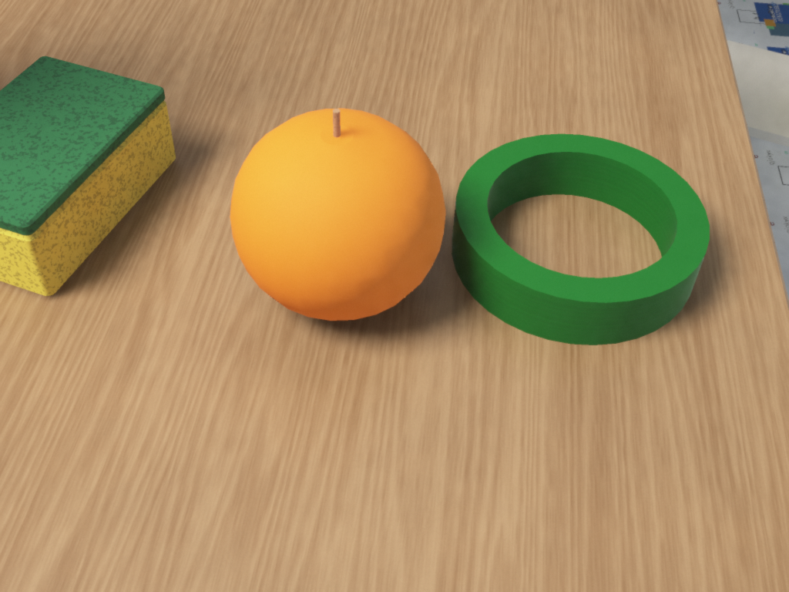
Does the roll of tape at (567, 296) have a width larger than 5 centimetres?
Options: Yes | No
Yes

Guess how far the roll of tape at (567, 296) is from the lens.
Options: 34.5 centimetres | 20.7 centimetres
34.5 centimetres

